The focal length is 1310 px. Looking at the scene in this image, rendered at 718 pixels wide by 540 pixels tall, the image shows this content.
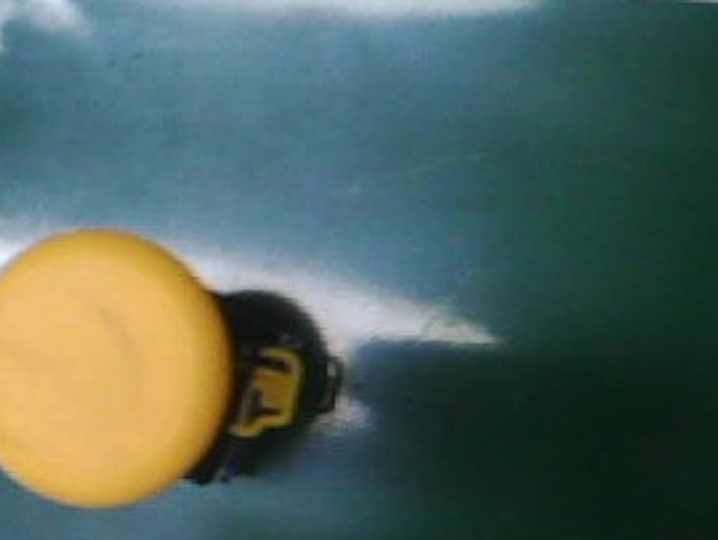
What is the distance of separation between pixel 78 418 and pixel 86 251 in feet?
0.065

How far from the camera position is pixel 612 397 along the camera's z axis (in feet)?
0.795

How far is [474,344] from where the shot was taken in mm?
245

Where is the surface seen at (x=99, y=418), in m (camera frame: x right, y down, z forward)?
(-0.030, 0.017, 0.148)

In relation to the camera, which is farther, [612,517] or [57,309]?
[612,517]

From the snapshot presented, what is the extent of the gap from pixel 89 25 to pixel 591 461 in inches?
4.99

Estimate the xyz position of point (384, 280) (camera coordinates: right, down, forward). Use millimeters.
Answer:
(5, 2, 247)

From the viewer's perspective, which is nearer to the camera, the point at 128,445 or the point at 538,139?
the point at 128,445

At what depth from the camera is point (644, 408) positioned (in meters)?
0.242

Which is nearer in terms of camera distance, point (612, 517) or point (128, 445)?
point (128, 445)

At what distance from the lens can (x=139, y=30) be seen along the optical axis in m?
0.255

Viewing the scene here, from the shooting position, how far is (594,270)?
24.5 cm

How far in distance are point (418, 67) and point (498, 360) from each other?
2.24 inches

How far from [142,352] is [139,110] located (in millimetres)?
114

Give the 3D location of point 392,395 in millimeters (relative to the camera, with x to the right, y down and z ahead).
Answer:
(6, 23, 245)

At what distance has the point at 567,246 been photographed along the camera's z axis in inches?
9.66

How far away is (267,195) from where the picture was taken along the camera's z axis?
0.250m

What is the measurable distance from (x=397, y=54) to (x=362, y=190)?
2.6cm

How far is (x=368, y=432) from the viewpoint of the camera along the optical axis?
0.245 metres

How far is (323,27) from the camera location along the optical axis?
0.829ft

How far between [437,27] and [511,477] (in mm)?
85
